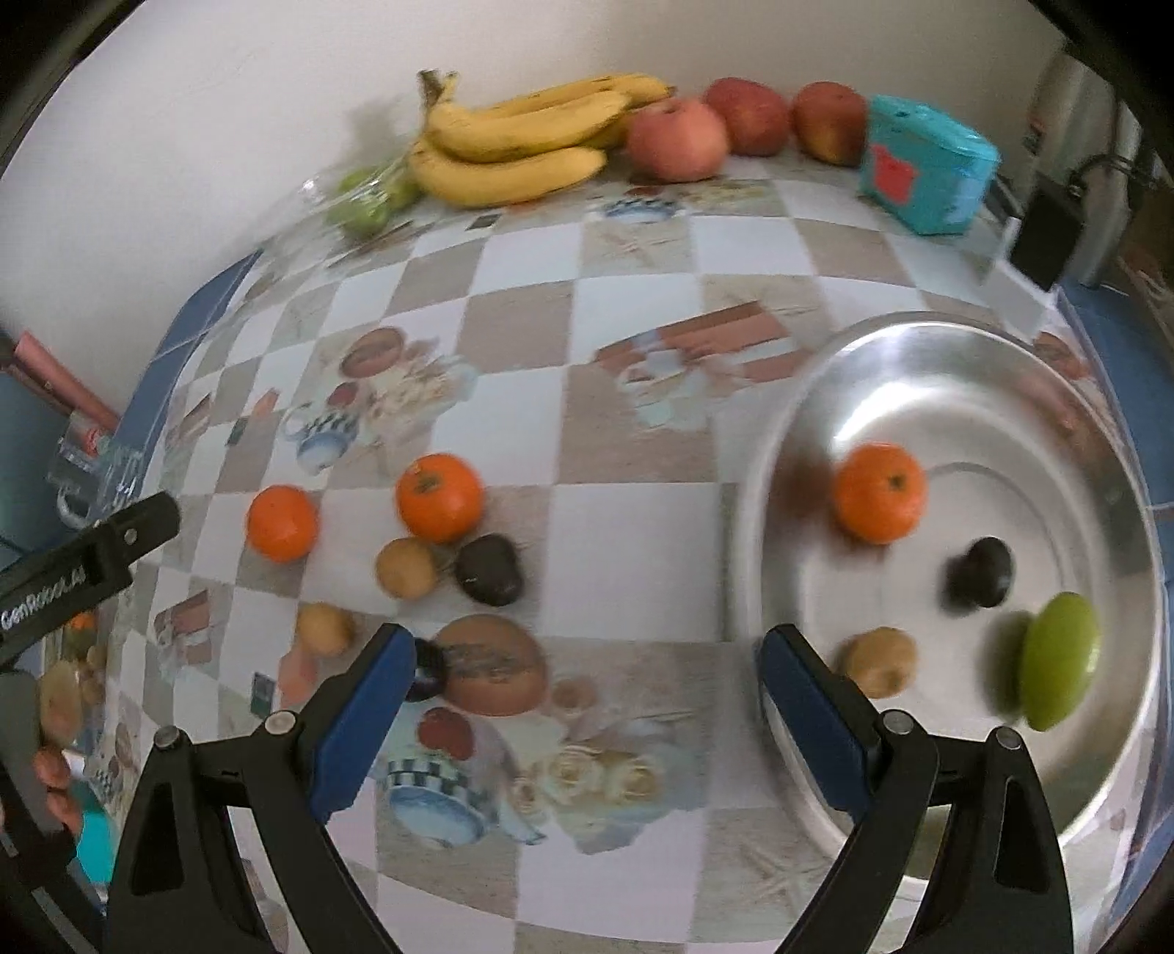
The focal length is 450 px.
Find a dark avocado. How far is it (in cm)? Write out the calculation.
Pixel: (490, 569)
Edges: (476, 538), (501, 607)
Size in the image = √((501 − 476)² + (607 − 538)²) = 73 px
True size ≈ 2.7 cm
Distance = focal length × true size / size in the image = 450 × 2.7 / 73 = 16.6 cm
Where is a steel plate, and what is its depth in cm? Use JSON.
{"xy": [954, 382], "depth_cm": 14.9}
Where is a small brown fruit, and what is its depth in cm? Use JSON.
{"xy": [323, 630], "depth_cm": 16.2}
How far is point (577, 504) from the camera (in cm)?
17.9
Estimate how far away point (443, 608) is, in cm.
17.4
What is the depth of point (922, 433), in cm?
15.3
